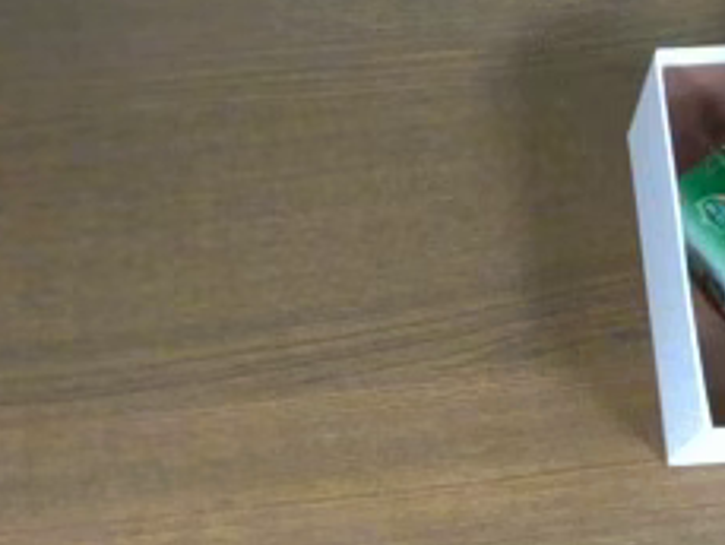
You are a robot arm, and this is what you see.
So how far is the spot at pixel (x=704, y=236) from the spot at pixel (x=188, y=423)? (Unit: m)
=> 0.288
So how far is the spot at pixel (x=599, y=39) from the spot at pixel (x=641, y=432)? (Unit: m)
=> 0.237
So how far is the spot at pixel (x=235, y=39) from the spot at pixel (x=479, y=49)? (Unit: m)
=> 0.146
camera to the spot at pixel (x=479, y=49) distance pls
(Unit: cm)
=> 61.0
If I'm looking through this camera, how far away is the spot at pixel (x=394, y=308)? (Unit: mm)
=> 561
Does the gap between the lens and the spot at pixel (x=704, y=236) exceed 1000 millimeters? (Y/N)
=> N
